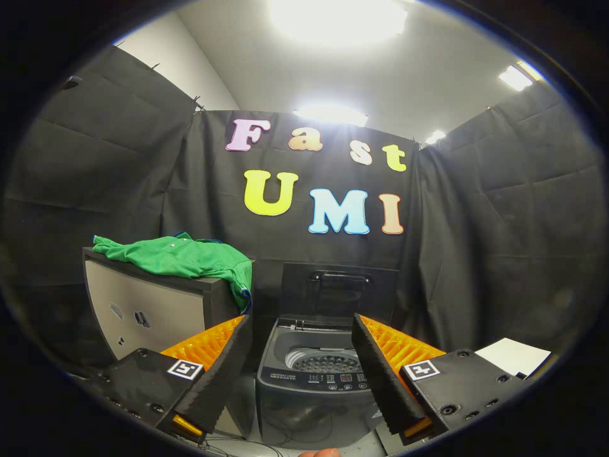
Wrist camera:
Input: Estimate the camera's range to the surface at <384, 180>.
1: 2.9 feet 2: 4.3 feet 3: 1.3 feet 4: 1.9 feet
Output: 2
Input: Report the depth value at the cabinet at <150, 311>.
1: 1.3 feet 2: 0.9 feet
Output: 2
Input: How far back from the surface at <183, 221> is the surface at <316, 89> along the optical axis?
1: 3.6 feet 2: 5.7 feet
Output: 1
